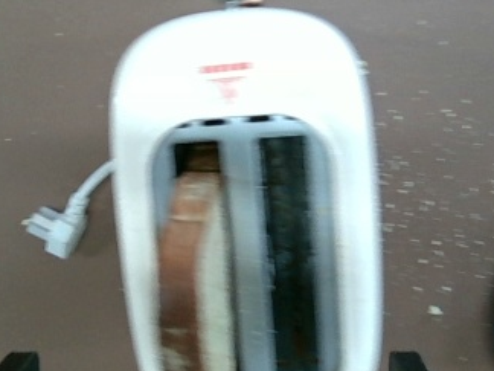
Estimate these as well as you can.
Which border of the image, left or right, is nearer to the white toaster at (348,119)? right
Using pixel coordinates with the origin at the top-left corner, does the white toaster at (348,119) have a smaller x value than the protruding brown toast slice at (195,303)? no
